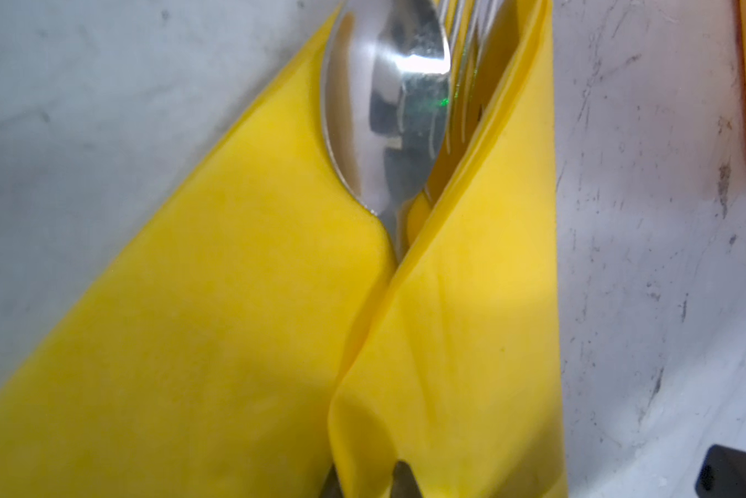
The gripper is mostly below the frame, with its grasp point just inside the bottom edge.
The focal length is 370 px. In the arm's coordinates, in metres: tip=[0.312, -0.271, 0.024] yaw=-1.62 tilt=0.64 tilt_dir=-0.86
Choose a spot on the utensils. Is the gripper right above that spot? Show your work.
Utensils: pixel (404, 59)
Spot straight below the gripper: (371, 488)
Offset right in the image ≈ 0.002 m
Offset up in the image ≈ 0.094 m
Image right, in the arm's axes = (cos(yaw), sin(yaw)) = (cos(-1.62), sin(-1.62)) = (-0.049, -0.999)
Image up, in the arm's axes = (-sin(yaw), cos(yaw)) = (0.999, -0.049)
Move = offset right * image right + offset up * image up = 0.002 * (-0.049, -0.999) + 0.094 * (0.999, -0.049) = (0.094, -0.007) m
New position = tip + move = (0.312, -0.271) + (0.094, -0.007) = (0.406, -0.278) m
Length of the move = sqrt(0.094^2 + (-0.007)^2) = 0.094 m
Lined up (within 0.02 m)? 0.094 >= 0.02, so no
